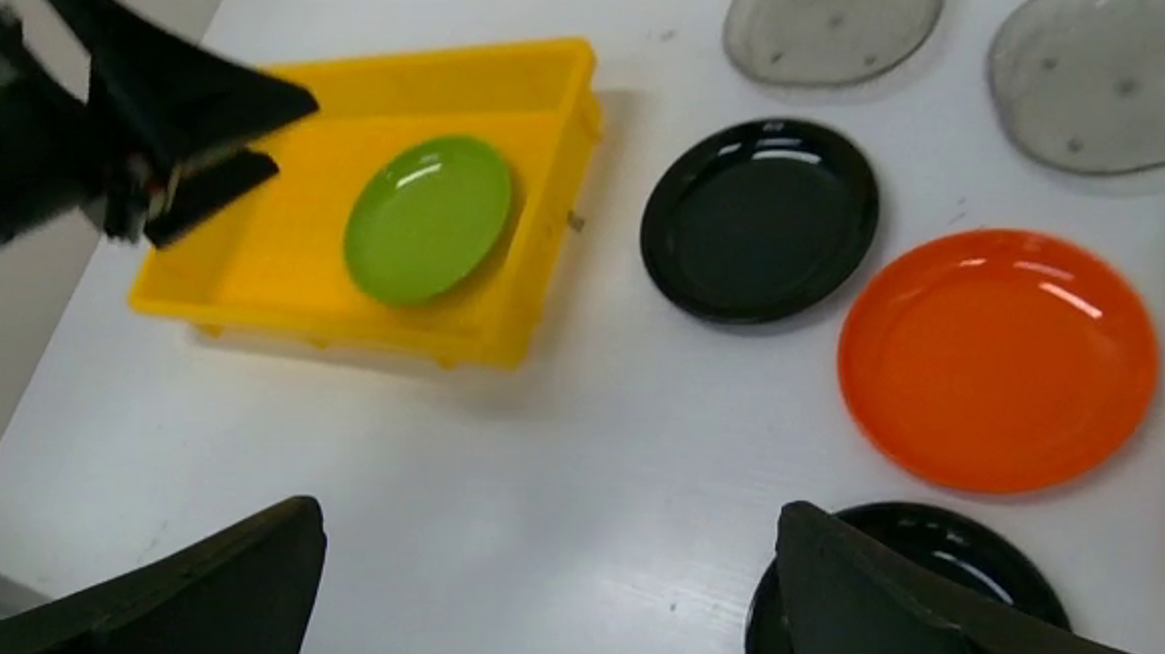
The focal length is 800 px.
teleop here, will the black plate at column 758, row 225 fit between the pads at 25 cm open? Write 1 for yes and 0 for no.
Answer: 1
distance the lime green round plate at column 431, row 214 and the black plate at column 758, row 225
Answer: Estimated: 26.1 cm.
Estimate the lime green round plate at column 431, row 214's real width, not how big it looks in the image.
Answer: Something like 14.9 cm.
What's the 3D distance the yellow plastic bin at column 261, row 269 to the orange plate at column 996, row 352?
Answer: roughly 57.7 cm
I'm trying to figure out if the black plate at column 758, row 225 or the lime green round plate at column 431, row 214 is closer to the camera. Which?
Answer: Closer: the black plate
